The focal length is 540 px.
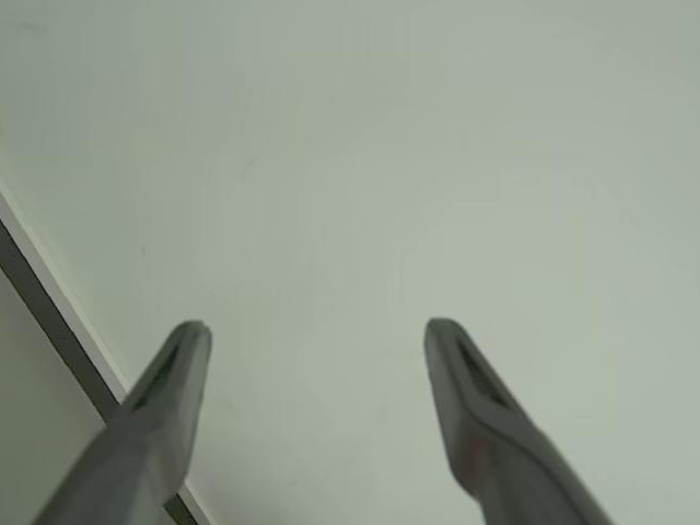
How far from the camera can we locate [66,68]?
0.570m

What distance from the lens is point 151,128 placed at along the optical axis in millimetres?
605

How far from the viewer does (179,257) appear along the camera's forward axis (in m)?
0.685

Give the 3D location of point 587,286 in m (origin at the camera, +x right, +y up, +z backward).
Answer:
(0.309, -0.032, -0.716)

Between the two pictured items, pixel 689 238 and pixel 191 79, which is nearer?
pixel 191 79

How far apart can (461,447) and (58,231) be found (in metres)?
0.704

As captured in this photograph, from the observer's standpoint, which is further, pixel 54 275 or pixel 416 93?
pixel 54 275

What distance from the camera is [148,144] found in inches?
24.14

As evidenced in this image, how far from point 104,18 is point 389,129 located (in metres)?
0.326

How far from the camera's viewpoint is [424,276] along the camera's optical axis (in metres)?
0.704

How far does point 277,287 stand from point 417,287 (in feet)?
0.608

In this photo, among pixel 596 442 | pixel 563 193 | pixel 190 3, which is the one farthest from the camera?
pixel 596 442

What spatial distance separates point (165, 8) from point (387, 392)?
1.893 feet

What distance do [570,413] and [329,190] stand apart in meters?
0.509

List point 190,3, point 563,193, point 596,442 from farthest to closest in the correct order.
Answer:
point 596,442, point 563,193, point 190,3

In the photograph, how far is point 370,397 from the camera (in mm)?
803

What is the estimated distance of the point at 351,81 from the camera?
58.8cm

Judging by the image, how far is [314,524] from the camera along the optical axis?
94.7 centimetres

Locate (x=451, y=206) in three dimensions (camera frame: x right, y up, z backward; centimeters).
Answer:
(12.1, 6.7, -65.9)

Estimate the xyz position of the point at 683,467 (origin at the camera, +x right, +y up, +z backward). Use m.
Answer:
(0.541, -0.334, -0.877)

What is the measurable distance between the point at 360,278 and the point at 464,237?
14.0 cm

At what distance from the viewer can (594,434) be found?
0.843 meters

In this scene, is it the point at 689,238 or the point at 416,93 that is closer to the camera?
the point at 416,93
